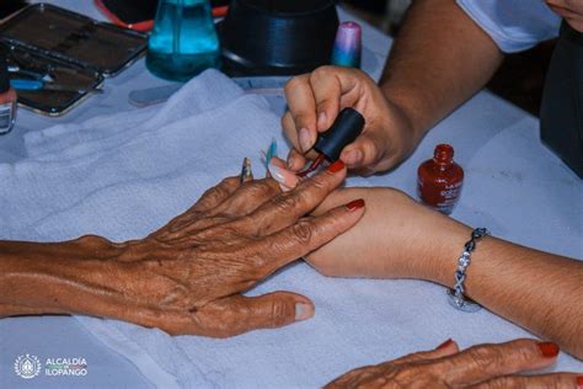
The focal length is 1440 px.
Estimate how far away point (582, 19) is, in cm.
92.3
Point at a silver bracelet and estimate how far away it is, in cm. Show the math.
Pixel: (461, 275)
Edge pixels: (459, 309), (476, 228)
Span in pixels = √((476 - 459)² + (309 - 228)²) = 83 px
Real span ≈ 5.3 cm
Depth = focal length × real span / span in pixels = 1440 × 5.3 / 83 = 92.0 cm
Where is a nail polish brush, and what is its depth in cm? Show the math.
Pixel: (336, 138)
Edge pixels: (303, 176), (358, 112)
Span in pixels = √((358 - 303)² + (176 - 112)²) = 84 px
Real span ≈ 5.6 cm
Depth = focal length × real span / span in pixels = 1440 × 5.6 / 84 = 96.0 cm
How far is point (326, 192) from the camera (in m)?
0.95
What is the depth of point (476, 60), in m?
1.10
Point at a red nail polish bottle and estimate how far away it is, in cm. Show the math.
Pixel: (440, 180)
Edge pixels: (439, 211), (442, 144)
Span in pixels = √((442 - 439)² + (211 - 144)²) = 67 px
Real span ≈ 4.5 cm
Depth = focal length × real span / span in pixels = 1440 × 4.5 / 67 = 96.7 cm
